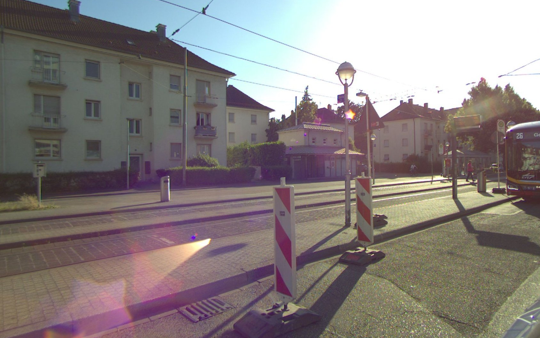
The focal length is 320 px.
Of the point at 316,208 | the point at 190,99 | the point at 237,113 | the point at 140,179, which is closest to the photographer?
the point at 316,208

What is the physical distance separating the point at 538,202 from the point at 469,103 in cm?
4551

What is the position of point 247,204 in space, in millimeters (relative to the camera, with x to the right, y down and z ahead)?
(-909, 1378, 12896)

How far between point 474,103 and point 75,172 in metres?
54.0

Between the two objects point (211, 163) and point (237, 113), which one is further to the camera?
point (237, 113)

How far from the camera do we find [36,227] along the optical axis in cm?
863

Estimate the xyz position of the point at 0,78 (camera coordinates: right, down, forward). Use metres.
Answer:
(-17.14, -5.56, 20.18)

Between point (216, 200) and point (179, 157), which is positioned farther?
point (179, 157)

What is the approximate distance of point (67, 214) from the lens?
10.3 m

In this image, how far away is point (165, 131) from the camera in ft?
89.4

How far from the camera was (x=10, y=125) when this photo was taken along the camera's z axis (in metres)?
20.5

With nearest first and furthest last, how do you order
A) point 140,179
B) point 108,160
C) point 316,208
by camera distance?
point 316,208 → point 108,160 → point 140,179

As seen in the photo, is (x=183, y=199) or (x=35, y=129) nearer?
(x=183, y=199)

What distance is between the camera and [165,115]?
27.2m

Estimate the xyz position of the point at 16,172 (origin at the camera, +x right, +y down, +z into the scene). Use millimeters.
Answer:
(-16453, 233, 20730)

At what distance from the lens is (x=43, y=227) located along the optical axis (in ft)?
28.3

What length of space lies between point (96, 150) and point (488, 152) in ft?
160

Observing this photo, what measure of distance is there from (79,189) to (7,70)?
29.3 ft

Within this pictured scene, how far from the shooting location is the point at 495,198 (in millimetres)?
12248

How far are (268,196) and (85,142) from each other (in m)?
15.8

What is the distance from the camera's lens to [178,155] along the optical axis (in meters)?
28.2

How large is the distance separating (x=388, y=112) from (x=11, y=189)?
63.9 meters

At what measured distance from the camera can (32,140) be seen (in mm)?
21289
